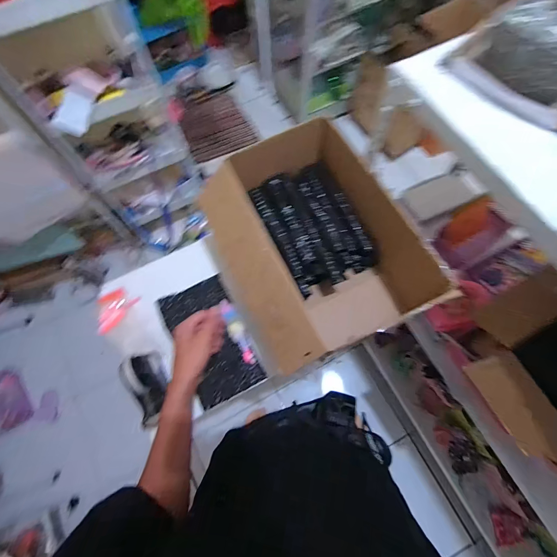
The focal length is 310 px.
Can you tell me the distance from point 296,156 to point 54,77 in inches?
28.82

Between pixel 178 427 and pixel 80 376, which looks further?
pixel 80 376

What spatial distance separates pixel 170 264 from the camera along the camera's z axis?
2.615 feet

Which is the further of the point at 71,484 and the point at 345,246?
the point at 71,484

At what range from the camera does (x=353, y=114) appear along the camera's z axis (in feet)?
5.499

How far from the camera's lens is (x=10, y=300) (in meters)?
1.392

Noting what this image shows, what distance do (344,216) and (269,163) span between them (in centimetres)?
20.9

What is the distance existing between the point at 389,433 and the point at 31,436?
4.614ft

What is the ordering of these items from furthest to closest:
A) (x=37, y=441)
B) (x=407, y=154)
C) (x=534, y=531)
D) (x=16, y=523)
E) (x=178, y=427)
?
(x=407, y=154) → (x=37, y=441) → (x=16, y=523) → (x=534, y=531) → (x=178, y=427)

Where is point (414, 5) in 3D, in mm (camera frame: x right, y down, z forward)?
(672, -1346, 1544)

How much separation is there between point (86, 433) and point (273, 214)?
124.0 cm

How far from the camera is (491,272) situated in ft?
2.597

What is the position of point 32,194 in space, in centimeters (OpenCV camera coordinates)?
(-86.1, -29.5, 109.8)

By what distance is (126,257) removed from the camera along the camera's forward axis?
5.147 feet

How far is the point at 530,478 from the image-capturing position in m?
0.689

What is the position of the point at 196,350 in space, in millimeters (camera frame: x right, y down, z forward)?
(-129, 113, 491)

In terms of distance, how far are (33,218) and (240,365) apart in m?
1.042

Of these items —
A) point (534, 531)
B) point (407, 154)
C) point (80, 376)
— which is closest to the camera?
point (534, 531)

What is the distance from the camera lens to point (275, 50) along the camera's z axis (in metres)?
1.651

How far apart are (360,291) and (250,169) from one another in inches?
14.62

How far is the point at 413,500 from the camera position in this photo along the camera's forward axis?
1202mm

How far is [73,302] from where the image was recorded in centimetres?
143.1
